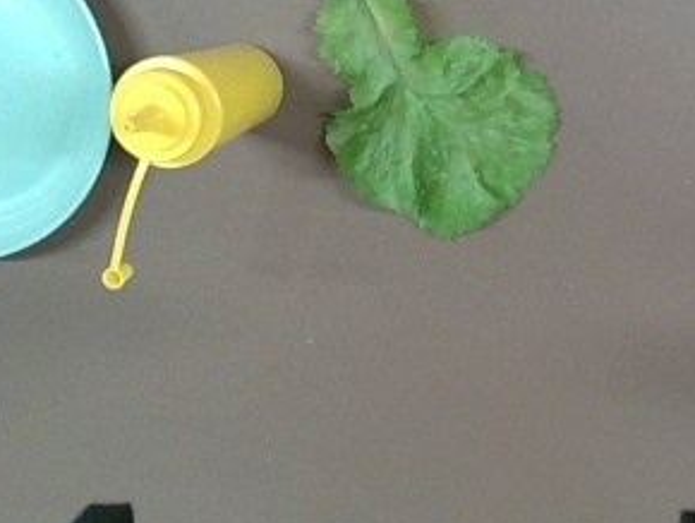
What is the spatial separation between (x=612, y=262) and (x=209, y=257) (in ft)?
0.782

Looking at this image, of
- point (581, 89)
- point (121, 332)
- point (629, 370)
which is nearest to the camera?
point (581, 89)

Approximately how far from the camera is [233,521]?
0.619 m

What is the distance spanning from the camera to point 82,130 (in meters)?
0.544

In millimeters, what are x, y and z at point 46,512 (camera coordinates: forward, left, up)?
(637, 190, -159)

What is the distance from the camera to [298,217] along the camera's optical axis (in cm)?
55.3

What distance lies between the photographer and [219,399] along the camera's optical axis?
23.43 inches

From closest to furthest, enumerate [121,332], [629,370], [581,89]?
[581,89]
[629,370]
[121,332]

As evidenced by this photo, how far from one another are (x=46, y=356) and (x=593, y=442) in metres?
0.340

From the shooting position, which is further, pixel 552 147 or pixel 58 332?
pixel 58 332

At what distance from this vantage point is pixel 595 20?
1.616 feet

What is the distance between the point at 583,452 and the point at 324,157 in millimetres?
240

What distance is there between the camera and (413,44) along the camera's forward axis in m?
0.501

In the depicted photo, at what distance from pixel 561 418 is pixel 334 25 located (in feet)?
0.888

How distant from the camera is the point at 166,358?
59.2 centimetres

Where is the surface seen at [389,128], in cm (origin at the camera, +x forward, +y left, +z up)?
(51.8, -2.4, 7.5)

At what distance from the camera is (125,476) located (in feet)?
2.036

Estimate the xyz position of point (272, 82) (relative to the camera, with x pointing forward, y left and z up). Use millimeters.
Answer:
(501, 39, 96)

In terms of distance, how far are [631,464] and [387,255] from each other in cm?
20.0

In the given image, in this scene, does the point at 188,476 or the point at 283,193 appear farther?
the point at 188,476

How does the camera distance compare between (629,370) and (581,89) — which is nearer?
(581,89)

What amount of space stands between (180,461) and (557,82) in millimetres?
331

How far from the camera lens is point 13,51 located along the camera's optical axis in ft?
1.783
